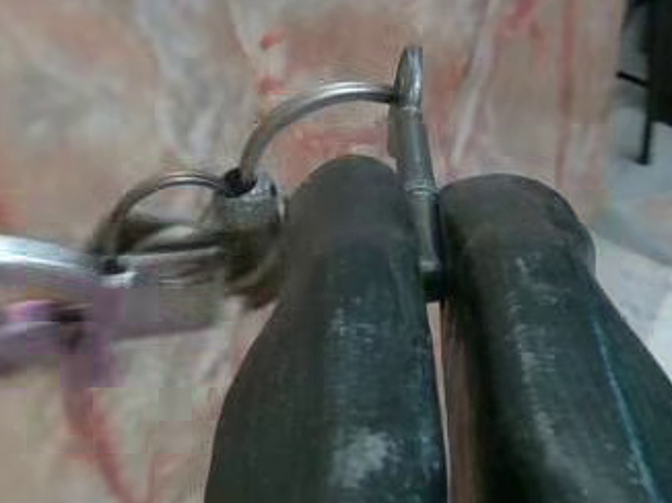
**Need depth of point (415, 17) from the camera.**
about 54 centimeters

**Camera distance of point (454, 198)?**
about 10 centimeters

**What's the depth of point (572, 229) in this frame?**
about 9 centimeters

